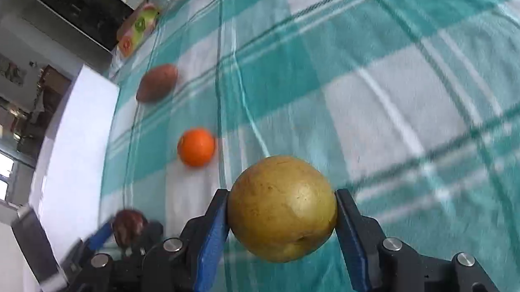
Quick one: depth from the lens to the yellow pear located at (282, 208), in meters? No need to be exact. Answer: 0.09
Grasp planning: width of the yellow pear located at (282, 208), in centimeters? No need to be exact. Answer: 4
